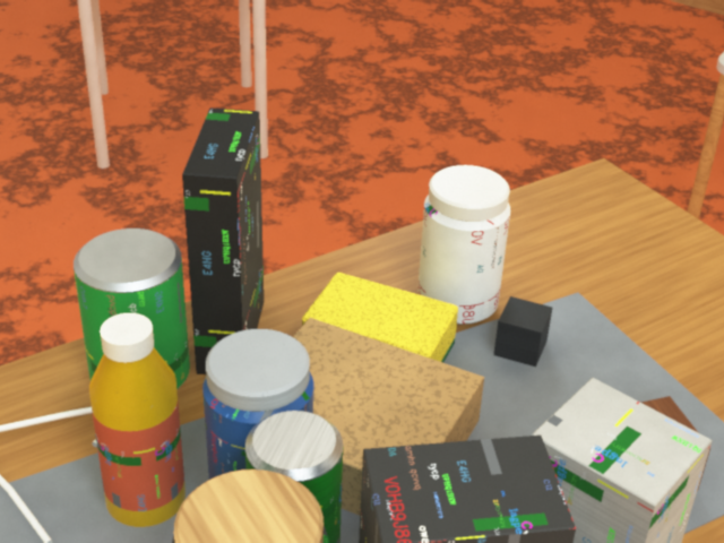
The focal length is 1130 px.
[INFO] 3D dist pixel (266, 279) to the bottle at (137, 424): 29.2 cm
[INFO] measured depth of the box at (224, 227): 77.2 cm
[INFO] straight-line distance the can at (134, 286) to the jar at (465, 240): 25.2 cm
[INFO] distant one of the bottle at (137, 424), the jar at (465, 240): the jar
